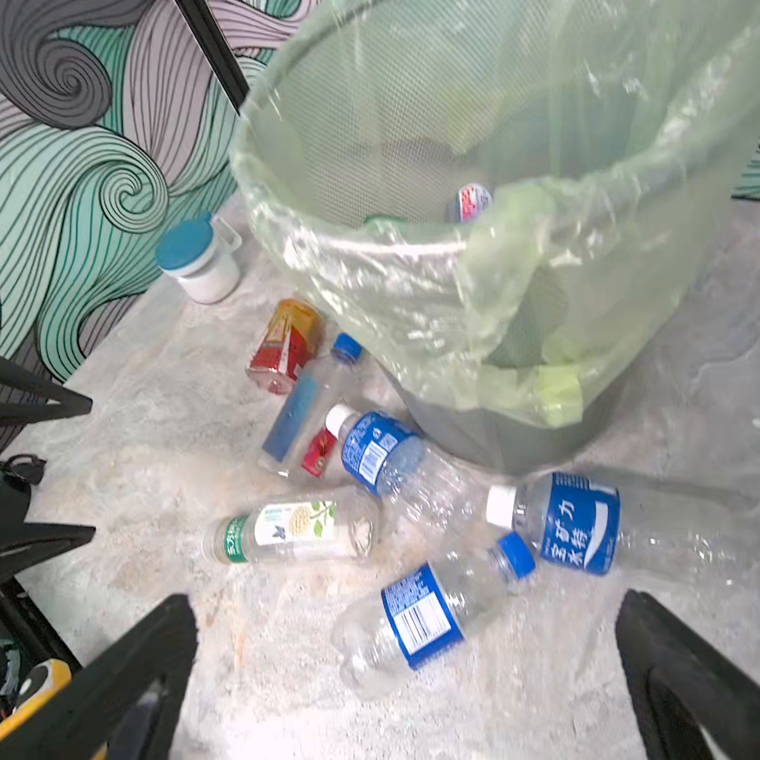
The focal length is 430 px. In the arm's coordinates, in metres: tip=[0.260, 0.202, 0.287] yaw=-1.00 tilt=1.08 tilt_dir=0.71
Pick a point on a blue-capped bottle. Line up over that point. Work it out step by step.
Blue-capped bottle: at (444, 603)
Where the gripper would land: (494, 664)
Gap right in the image ≈ -0.027 m
Gap up in the image ≈ 0.034 m
Image right, in the arm's axes = (cos(yaw), sin(yaw)) = (cos(-1.00), sin(-1.00)) = (0.540, -0.841)
Image up, in the arm's axes = (-sin(yaw), cos(yaw)) = (0.841, 0.540)
Move = gap right × image right + gap up × image up = -0.027 × (0.540, -0.841) + 0.034 × (0.841, 0.540) = (0.014, 0.041) m
Goal = tip + move = (0.260, 0.202) + (0.014, 0.041) = (0.274, 0.243) m
Length of the move = √(0.014² + 0.041²) = 0.043 m
Lined up before moving (within 0.02 m)? 0.043 ≥ 0.02, so no
